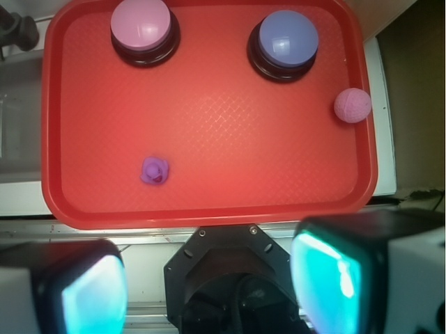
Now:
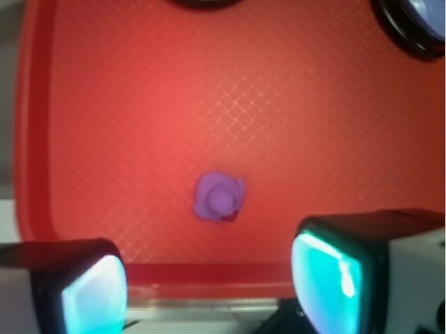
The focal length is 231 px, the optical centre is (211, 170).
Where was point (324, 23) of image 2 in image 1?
[215, 70]
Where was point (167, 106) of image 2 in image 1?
[126, 122]
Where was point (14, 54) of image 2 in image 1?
[37, 94]
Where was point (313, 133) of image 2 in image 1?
[208, 133]
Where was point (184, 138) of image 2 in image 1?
[136, 140]
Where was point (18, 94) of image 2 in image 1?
[43, 118]
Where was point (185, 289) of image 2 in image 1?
[136, 222]
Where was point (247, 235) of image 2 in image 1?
[173, 193]
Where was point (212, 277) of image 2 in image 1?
[152, 216]
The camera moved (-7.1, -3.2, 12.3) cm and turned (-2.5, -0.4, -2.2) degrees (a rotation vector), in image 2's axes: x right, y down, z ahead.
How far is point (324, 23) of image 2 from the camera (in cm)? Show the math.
Same point in image 1: (215, 70)
Lens distortion: too large to triangulate
Depth by eye ~ 15.9 cm
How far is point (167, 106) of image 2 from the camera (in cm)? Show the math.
Same point in image 1: (126, 122)
Lens distortion: small
Without the rotation = (126, 122) rotated by (2.5, 0.4, 2.2) degrees = (129, 108)
Disparity in x = 129 - 167 = -38 px
Pixels from centre = 129 - 211 = -82 px
Depth = (focal length * move right - pixels from centre * move ahead) / disparity = (231 * (-7.1) - (-82) * 12.3) / (-38) = (-1640.1 - (-1008.6)) / (-38) = -631.5 / (-38) = 16.6 cm
